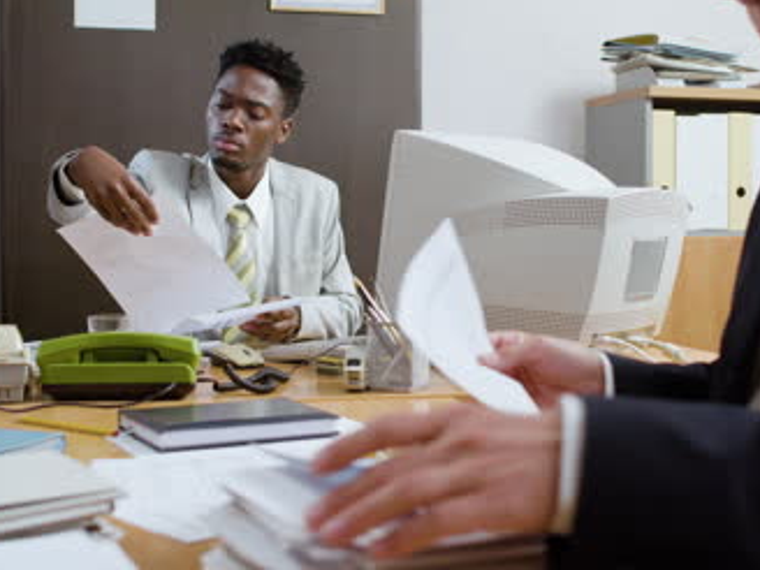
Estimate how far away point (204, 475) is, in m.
1.005
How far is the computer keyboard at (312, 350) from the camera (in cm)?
197.6
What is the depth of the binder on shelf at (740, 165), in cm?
311.1
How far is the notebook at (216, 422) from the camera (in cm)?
120.2
